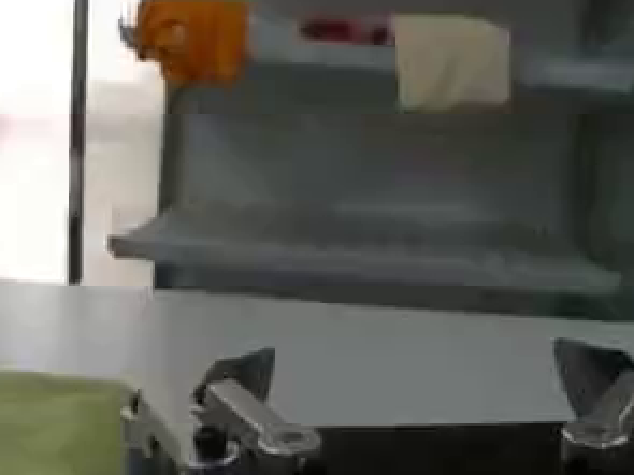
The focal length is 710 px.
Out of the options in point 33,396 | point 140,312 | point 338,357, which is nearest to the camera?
point 33,396

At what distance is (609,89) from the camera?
3.877 ft

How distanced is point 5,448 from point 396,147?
4.227 ft

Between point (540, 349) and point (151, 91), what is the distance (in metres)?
1.44

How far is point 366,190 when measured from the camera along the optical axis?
1605 millimetres

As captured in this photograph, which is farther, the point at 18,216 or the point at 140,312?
the point at 18,216

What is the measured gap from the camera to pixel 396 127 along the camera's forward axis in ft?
5.16

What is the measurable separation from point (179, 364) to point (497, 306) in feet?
3.77

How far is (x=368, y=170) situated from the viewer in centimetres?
159.6

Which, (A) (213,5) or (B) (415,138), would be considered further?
(B) (415,138)

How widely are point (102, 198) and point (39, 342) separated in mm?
1384

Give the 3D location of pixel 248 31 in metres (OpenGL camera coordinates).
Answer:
(-0.114, 0.353, -1.233)

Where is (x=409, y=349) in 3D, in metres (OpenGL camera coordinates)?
(0.080, -0.094, -0.603)

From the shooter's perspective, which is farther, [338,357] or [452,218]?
[452,218]

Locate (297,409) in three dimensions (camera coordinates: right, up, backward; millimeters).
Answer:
(-11, -113, -477)

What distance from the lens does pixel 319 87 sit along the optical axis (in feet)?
5.18

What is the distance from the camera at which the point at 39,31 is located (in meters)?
1.87

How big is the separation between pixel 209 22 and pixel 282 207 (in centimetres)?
52.4

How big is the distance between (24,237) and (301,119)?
856mm

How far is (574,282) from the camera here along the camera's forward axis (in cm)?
122.8

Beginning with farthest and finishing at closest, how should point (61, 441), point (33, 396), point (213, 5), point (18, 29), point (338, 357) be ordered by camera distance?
1. point (18, 29)
2. point (213, 5)
3. point (338, 357)
4. point (33, 396)
5. point (61, 441)

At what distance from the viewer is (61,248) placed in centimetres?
195.1

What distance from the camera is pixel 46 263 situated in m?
1.97
